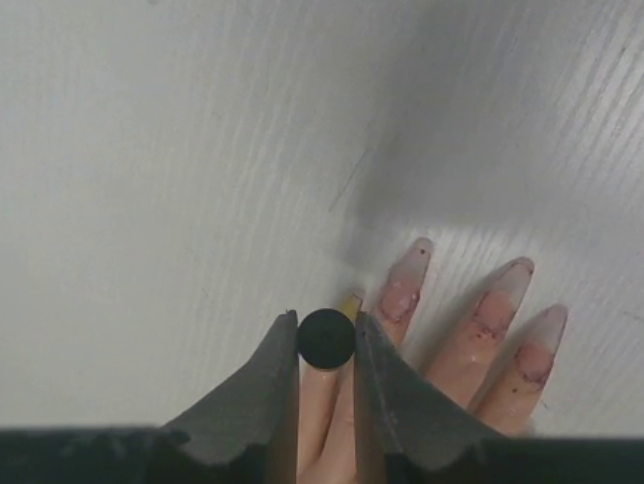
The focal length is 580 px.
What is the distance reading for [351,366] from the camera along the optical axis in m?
0.19

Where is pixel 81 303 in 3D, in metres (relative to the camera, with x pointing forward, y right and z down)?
(0.232, -0.097, 0.025)

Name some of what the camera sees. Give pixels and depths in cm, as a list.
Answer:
- nails [503,303]: 17.0 cm
- round black brush cap [327,341]: 13.5 cm

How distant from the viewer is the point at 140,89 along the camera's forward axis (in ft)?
0.60

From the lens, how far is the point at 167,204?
19.8 centimetres

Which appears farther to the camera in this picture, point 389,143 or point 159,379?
point 159,379

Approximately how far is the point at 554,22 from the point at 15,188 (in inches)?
7.49

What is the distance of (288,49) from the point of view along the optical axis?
16.3cm

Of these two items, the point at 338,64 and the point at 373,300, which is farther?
the point at 373,300

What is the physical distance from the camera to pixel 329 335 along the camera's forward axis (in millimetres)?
136

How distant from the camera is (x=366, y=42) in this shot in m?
0.16

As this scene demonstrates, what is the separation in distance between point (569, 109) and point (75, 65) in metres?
0.15

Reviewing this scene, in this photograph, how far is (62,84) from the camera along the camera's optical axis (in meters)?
0.19

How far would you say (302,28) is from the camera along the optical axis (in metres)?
0.16

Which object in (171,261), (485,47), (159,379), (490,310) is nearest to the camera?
(485,47)

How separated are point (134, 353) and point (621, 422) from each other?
18.2cm

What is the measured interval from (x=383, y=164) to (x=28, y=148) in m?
0.13

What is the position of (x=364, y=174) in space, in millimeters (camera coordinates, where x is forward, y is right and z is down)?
(172, 13, -20)
